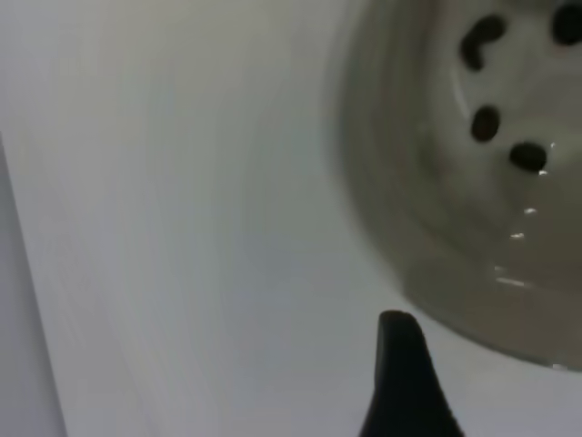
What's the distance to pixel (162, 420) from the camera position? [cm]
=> ~29.7 centimetres
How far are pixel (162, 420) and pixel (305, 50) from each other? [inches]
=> ~8.4 inches
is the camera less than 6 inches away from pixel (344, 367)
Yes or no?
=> no
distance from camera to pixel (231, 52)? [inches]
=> ~7.5 inches
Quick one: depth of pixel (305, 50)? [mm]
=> ~176 millimetres
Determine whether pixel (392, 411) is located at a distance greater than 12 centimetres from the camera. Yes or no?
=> no
